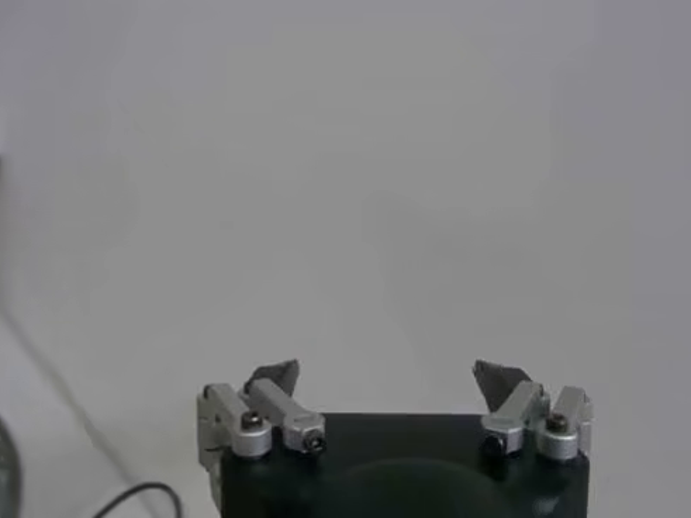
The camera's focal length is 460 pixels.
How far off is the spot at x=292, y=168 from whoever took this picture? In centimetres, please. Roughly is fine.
Around 46 cm

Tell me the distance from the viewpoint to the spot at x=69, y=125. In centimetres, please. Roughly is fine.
Around 70 cm

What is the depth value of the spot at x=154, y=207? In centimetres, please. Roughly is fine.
Around 58 cm

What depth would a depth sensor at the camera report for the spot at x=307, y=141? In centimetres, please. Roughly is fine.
Around 45 cm

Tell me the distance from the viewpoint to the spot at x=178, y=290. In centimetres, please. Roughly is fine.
Around 55 cm

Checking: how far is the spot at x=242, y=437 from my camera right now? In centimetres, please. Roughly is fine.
Around 14 cm

